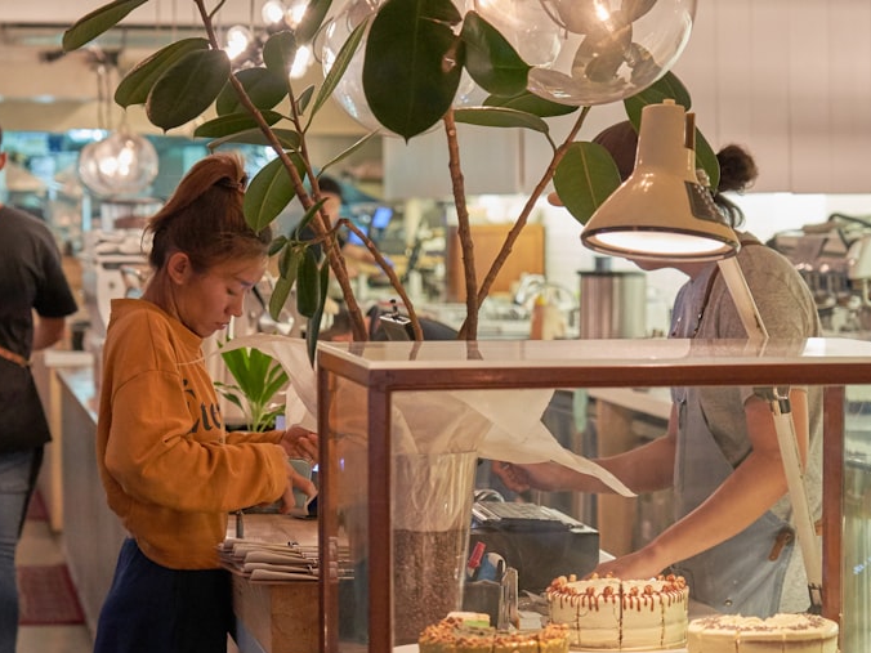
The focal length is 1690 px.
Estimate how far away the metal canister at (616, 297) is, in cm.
720.7
